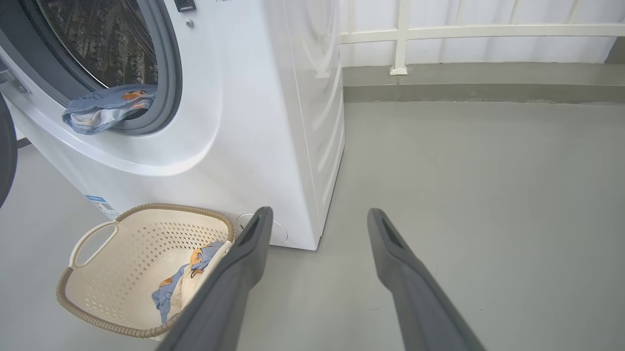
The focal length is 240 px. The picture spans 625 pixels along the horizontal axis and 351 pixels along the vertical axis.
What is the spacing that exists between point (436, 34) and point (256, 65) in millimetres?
832

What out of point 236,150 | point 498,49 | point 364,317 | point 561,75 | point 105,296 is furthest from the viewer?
point 498,49

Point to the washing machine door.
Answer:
[5, 150]

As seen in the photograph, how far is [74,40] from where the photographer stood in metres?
0.407

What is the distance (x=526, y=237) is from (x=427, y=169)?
0.247 m

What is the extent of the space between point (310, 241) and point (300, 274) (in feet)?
0.228

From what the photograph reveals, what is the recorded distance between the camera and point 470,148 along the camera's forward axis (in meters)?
0.655

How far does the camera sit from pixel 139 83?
1.570 feet

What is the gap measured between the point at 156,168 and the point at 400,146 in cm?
61.8

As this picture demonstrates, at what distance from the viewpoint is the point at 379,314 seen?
38.9cm

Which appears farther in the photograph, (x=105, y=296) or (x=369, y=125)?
(x=369, y=125)

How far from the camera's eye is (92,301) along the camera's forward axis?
404 millimetres

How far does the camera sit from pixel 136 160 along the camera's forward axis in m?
0.436

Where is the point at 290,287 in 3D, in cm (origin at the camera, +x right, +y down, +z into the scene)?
(-3.8, 21.2, 44.6)

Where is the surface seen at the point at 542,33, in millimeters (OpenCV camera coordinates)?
(770, -472, 745)

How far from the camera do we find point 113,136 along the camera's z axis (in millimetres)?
408

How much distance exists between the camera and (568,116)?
69.3cm
